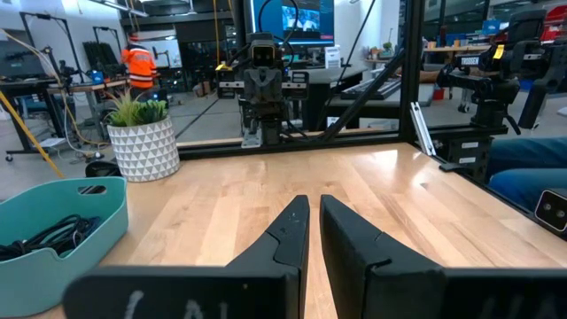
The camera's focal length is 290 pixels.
Prompt: Suppose you drive the end effector forward by 20 centimetres. Would you still come up short of the teal bin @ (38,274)? True or false?
Response: false

Prompt: In the gripper frame, how far must I translate up or down so I'm aligned with the teal bin (cm)?
Response: 14 down

Prompt: What lateral offset separates the teal bin from the gripper's fingertips (cm)?
Response: 26 to the left

